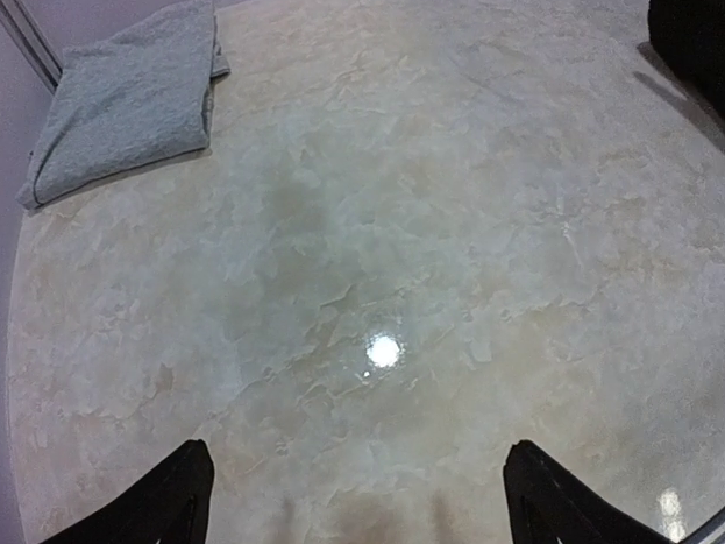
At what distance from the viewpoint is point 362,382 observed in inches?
9.70

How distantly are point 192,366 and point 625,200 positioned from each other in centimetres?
37.4

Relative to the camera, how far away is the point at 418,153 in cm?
31.5

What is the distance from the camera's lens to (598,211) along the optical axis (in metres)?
0.289

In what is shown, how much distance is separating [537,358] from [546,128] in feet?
0.695

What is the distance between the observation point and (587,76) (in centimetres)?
35.6

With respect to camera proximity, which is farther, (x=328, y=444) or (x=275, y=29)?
(x=275, y=29)

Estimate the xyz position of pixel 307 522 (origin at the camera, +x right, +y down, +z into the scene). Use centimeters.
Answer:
(-3.3, 15.6, 21.2)

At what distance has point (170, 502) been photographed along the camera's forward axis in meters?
0.069

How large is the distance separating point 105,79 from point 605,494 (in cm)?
61.2

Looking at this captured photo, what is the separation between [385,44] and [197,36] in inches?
8.43

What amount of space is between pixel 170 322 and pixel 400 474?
0.627ft

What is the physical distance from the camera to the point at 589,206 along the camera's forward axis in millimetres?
291

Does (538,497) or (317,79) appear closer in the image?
(538,497)

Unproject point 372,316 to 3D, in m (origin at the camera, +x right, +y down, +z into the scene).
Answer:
(0.007, 0.030, 0.264)

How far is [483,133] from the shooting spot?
0.322m

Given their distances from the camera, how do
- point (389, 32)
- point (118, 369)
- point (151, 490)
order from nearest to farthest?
1. point (151, 490)
2. point (118, 369)
3. point (389, 32)

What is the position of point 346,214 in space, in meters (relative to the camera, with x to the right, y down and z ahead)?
(-0.012, -0.043, 0.294)

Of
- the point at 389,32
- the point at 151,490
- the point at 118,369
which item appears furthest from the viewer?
the point at 389,32

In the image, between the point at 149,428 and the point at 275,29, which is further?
the point at 275,29

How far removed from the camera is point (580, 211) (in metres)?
0.289

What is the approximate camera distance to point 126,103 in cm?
32.9

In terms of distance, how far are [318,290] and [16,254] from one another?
32.2 cm
